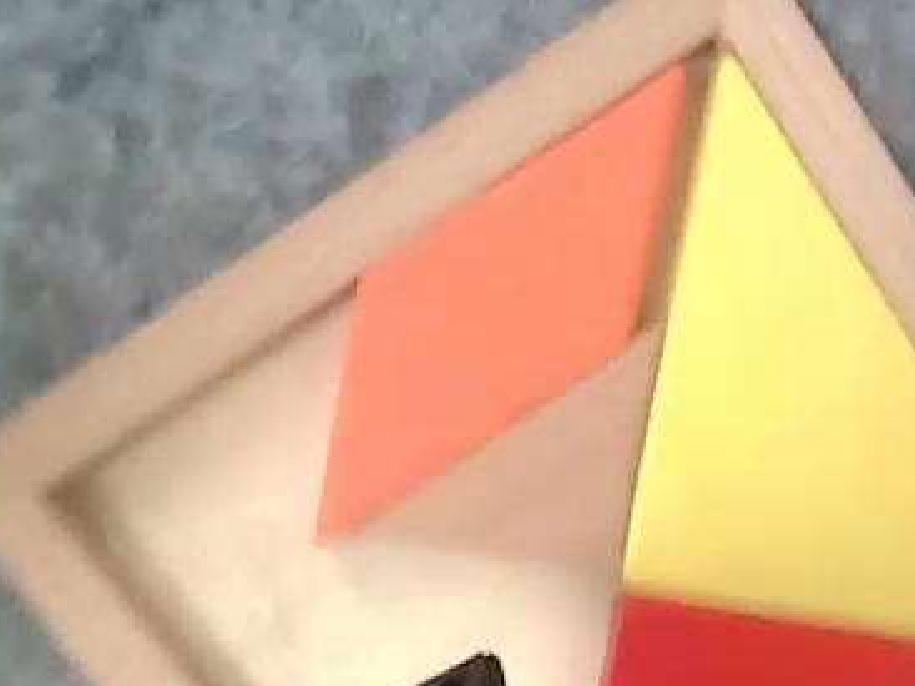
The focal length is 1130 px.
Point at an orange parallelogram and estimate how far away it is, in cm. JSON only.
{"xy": [504, 293], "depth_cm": 14.7}
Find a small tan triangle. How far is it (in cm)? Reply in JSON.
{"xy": [529, 480], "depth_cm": 15.1}
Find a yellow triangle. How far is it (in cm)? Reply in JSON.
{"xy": [816, 417], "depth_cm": 15.0}
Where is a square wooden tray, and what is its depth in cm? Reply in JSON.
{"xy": [355, 240], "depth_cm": 14.5}
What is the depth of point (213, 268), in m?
0.149
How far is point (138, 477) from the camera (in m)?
0.151
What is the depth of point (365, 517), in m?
0.152
